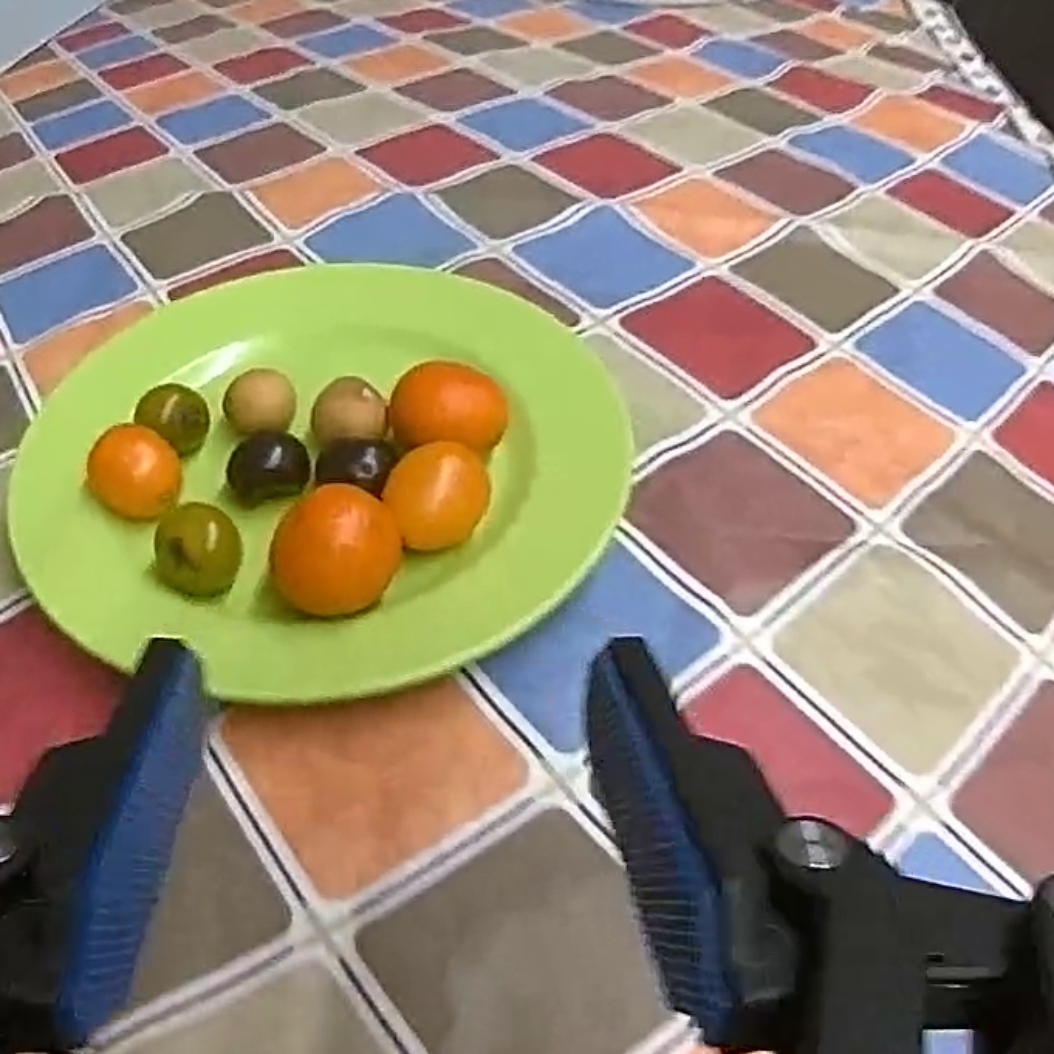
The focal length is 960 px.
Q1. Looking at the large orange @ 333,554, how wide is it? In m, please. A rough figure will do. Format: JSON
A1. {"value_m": 0.04}

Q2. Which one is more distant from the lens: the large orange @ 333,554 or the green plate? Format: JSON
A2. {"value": "green plate"}

